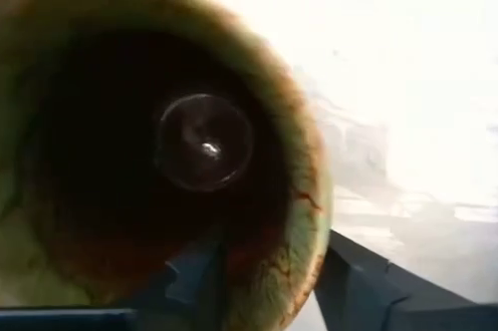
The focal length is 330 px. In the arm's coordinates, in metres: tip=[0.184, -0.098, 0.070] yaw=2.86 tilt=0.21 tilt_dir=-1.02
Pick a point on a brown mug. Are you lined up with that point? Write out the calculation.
Brown mug: at (122, 146)
Going straight down, the gripper lands at: (274, 236)
Offset right in the picture ≈ -0.074 m
Offset up in the picture ≈ 0.024 m
Picture right, in the arm's axes = (cos(yaw), sin(yaw)) = (cos(2.86), sin(2.86)) = (-0.961, 0.278)
Picture up, in the arm's axes = (-sin(yaw), cos(yaw)) = (-0.278, -0.961)
Move = offset right * picture right + offset up * picture up = -0.074 * (-0.961, 0.278) + 0.024 * (-0.278, -0.961) = (0.064, -0.044) m
Target = tip + move = (0.184, -0.098) + (0.064, -0.044) = (0.248, -0.142) m
Length of the move = sqrt(0.064^2 + (-0.044)^2) = 0.078 m
Lined up (within 0.02 m)? 0.078 >= 0.02, so no
